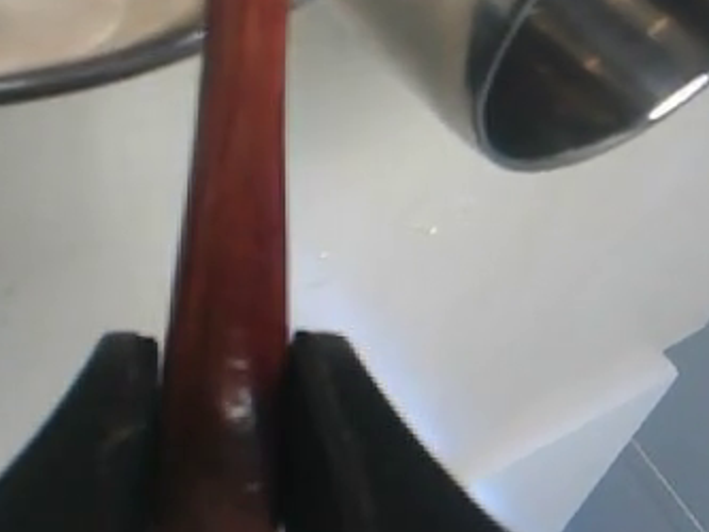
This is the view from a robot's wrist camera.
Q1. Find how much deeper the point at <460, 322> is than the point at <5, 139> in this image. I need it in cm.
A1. 24.7

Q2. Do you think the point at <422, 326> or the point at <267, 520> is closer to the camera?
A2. point at <267, 520>

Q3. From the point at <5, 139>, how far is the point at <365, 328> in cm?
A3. 21.3

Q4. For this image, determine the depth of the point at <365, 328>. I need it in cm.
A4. 40.6

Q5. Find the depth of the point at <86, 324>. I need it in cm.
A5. 29.4

